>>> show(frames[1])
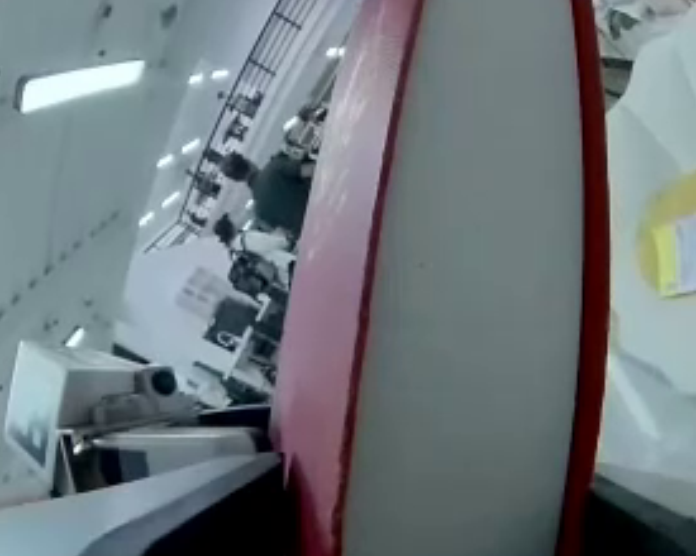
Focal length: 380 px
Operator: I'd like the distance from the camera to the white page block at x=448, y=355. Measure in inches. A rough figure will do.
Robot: 3
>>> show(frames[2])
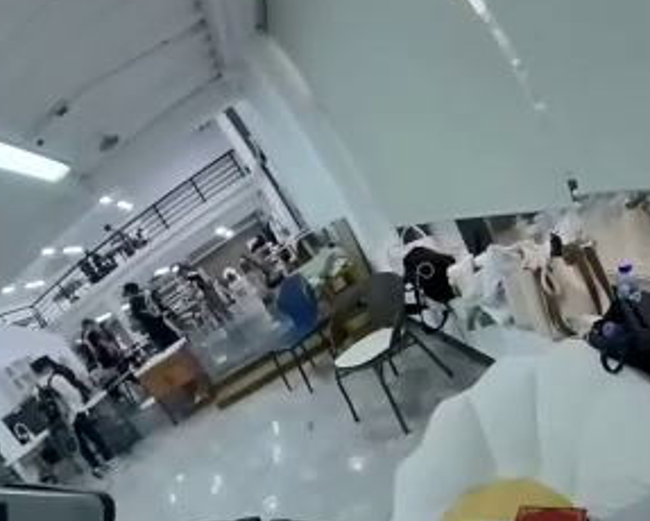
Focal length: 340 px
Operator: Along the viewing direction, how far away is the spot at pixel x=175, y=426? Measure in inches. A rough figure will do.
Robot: 125
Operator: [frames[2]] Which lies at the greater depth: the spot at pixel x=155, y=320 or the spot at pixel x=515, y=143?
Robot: spot at pixel x=155, y=320
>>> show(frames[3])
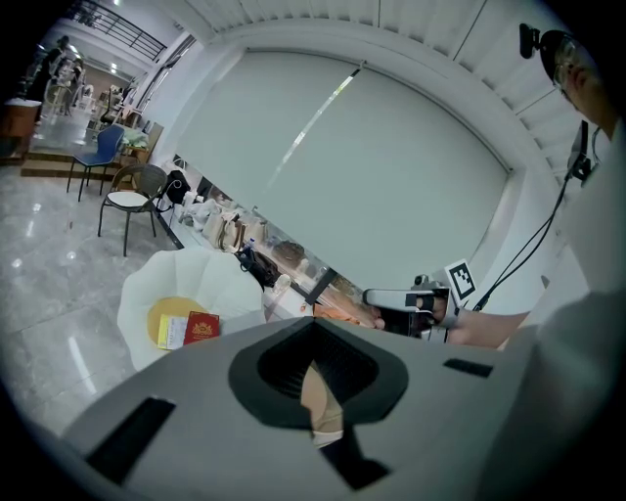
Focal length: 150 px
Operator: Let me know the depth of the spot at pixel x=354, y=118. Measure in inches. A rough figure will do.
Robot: 37
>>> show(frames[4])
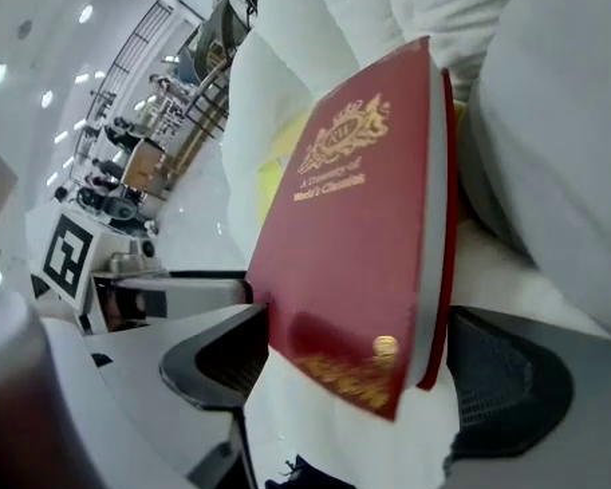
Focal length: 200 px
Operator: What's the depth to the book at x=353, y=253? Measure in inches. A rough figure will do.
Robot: 4
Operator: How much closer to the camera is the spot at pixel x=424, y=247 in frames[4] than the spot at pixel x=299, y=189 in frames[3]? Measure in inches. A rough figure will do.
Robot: 40
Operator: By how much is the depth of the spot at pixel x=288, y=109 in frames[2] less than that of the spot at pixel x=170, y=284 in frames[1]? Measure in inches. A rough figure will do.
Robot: 97
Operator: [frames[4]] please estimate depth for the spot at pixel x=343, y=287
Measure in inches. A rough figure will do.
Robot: 4
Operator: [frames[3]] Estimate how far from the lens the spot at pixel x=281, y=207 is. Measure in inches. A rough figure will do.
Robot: 45
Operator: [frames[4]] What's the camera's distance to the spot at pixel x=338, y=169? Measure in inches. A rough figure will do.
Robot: 4
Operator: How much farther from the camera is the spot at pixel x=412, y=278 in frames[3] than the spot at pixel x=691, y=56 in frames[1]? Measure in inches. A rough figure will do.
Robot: 17
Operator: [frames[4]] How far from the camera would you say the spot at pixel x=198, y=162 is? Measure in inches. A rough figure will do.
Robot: 83
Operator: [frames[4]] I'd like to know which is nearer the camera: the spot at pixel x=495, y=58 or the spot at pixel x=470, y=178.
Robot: spot at pixel x=495, y=58
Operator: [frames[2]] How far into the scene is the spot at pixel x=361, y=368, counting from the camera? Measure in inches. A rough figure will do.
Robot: 62
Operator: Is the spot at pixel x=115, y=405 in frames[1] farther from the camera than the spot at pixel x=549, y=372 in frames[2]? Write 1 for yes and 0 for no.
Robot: 0
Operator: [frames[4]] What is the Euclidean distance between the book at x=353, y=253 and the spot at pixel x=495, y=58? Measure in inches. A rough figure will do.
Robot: 7
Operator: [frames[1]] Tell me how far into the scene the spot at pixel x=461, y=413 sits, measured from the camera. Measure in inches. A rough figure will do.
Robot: 3
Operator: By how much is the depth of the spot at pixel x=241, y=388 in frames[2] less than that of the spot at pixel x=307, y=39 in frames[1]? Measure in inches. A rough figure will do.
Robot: 32
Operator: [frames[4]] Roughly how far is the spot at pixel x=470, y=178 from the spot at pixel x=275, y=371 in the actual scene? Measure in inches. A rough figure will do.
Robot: 15
